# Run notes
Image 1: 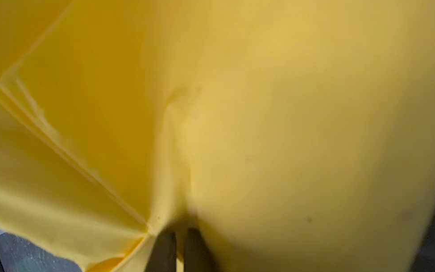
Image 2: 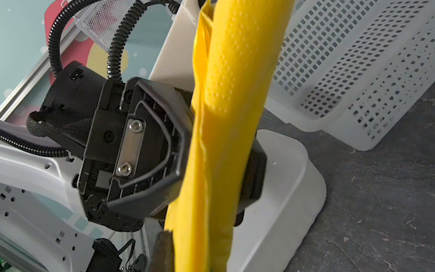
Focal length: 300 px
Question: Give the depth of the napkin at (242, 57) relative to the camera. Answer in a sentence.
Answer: The napkin at (242, 57) is at a depth of 0.084 m.

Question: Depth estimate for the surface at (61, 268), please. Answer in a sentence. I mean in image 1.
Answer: The surface at (61, 268) lies at roughly 0.207 m from the camera.

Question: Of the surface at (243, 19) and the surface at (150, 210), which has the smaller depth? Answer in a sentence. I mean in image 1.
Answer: Of the surface at (243, 19) and the surface at (150, 210), the lower depth value goes to the surface at (243, 19).

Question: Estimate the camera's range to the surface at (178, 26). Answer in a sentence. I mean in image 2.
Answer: The surface at (178, 26) has a depth from the camera of 0.173 m.

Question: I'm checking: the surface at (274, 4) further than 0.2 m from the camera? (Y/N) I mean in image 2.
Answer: N

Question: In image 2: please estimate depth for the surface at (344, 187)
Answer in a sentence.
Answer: Along the camera's viewing axis, the surface at (344, 187) is 0.421 m out.

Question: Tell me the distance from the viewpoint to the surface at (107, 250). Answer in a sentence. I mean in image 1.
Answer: The camera sees the surface at (107, 250) at a depth of 0.100 m.

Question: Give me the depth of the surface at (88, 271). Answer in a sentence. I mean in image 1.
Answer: From where the picture was taken, the surface at (88, 271) is about 0.111 m away.

